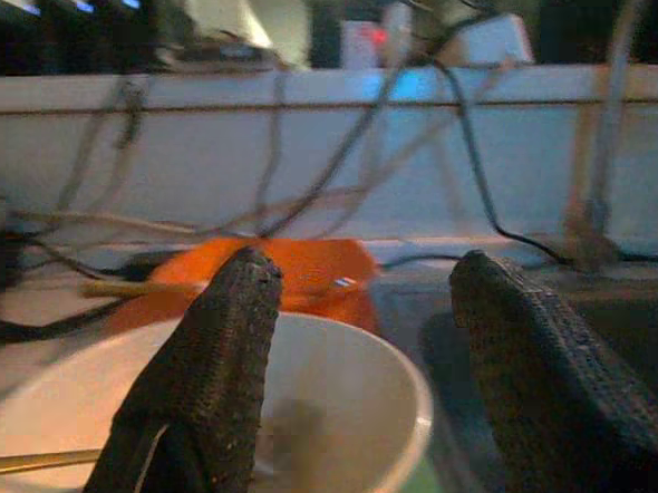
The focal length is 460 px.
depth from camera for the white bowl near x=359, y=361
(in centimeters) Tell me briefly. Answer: It's roughly 22.5 centimeters from the lens.
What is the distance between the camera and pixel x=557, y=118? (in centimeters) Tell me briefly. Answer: 49.9 centimeters, roughly.
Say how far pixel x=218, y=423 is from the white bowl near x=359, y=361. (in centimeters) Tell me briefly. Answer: About 17.0 centimeters, straight-line.
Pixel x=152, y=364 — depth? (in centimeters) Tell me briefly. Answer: I'd estimate 6.8 centimeters.
